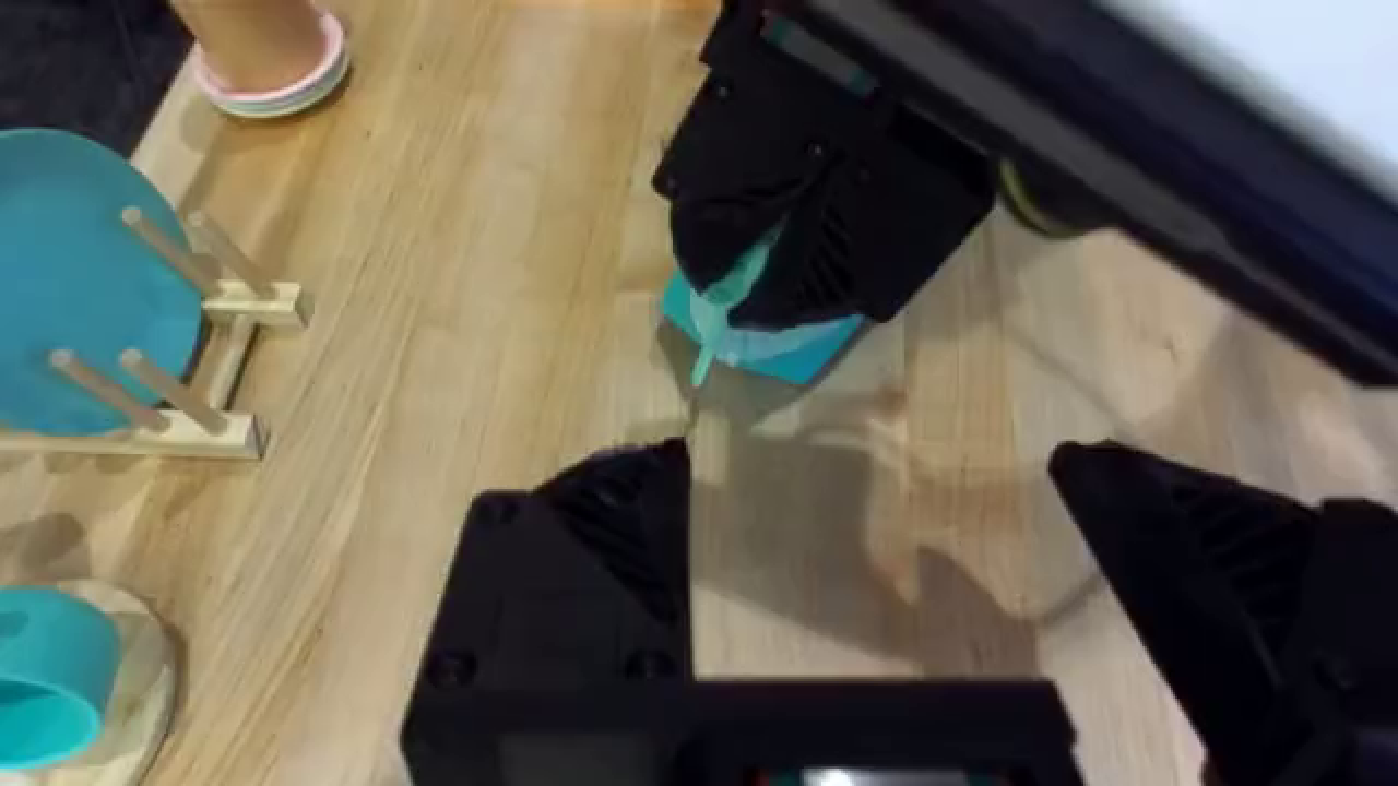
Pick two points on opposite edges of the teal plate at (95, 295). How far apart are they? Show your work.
Actual size ≈ 11.1 cm
Edge pixels: (100, 147), (100, 433)
Size in pixels = 433 − 147 = 286 px
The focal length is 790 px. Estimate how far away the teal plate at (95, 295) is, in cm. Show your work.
Distance = focal length × actual size ÷ size in pixels = 790 × 11.1 ÷ 286 = 30.7 cm
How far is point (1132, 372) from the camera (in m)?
0.354
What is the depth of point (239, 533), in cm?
32.7
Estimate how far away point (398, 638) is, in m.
0.306
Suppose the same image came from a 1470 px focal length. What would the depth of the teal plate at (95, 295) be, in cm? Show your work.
Distance = focal length × actual size ÷ size in pixels = 1470 × 11.1 ÷ 286 = 57.1 cm
